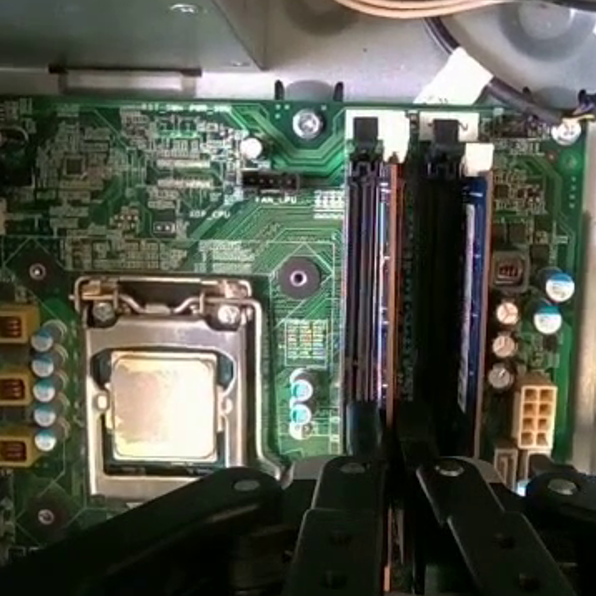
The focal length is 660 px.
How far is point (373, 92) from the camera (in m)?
0.191
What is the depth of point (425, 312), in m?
0.163
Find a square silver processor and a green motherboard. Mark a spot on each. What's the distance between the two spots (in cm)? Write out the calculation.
Square silver processor: pixel (163, 392), depth ≈ 18.8 cm
Green motherboard: pixel (79, 305), depth ≈ 18.6 cm
Gap across the image ≈ 3.4 cm
Depth gap = 18.8 - 18.6 = 0.2 cm
Total distance = √(gap across the image² + depth gap²) = √(3.4² + 0.2²) = 3.4 cm
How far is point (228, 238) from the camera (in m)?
0.187
